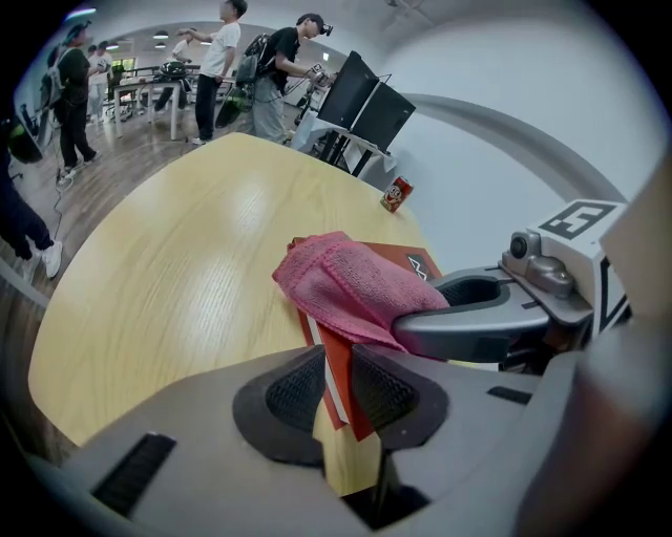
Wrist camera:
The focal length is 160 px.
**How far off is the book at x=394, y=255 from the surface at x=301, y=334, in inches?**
It's about 6.1in.

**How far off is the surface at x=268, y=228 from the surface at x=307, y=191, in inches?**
It's about 5.2in.

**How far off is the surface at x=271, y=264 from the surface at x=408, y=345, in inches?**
It's about 5.6in.

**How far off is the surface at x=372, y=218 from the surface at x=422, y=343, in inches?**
It's about 11.1in.

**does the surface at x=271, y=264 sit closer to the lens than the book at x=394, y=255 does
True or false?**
true

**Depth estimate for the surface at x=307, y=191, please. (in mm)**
The camera is 271mm from the surface at x=307, y=191.

